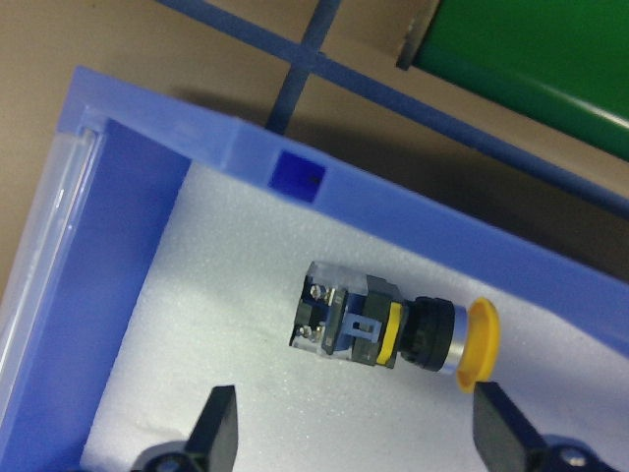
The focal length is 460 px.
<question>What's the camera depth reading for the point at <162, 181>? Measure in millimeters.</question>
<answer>Somewhere near 199 mm.</answer>
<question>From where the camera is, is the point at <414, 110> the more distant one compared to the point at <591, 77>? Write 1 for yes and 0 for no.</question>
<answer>1</answer>
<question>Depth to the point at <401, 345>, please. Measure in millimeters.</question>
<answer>Depth: 182 mm.</answer>
